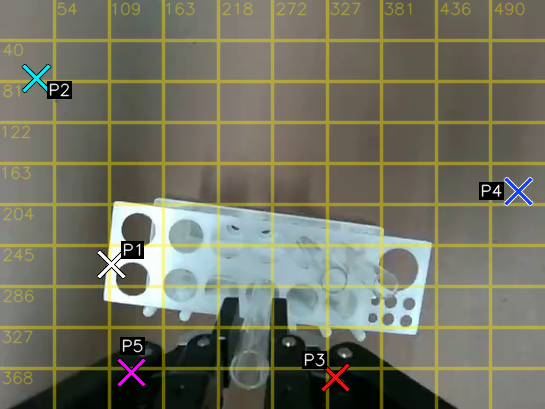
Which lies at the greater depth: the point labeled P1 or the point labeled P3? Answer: point labeled P1
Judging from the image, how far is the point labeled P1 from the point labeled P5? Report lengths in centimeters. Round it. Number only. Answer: 15
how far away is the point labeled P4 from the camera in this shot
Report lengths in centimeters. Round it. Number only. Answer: 34
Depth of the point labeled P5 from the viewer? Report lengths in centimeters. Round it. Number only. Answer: 9
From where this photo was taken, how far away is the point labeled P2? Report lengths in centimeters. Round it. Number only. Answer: 31
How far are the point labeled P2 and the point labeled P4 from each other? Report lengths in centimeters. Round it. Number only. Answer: 48
